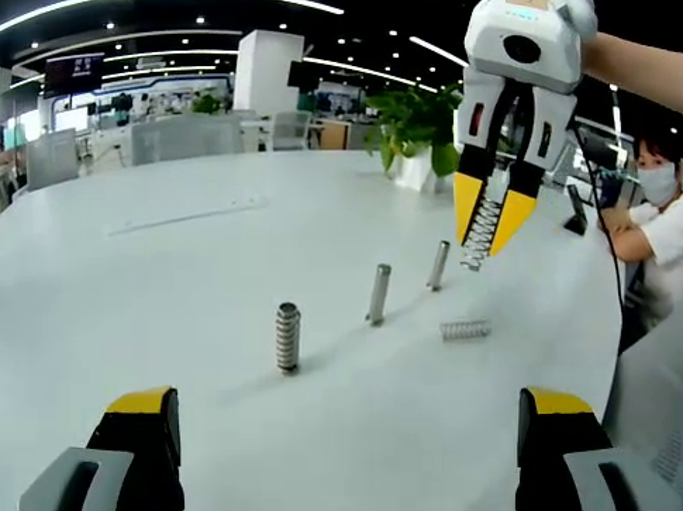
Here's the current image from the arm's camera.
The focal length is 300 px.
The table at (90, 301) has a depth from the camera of 0.23 metres.
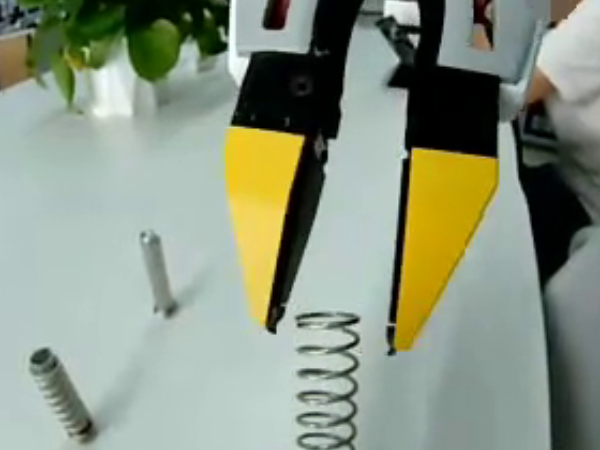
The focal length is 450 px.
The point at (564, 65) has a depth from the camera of 0.64 metres.
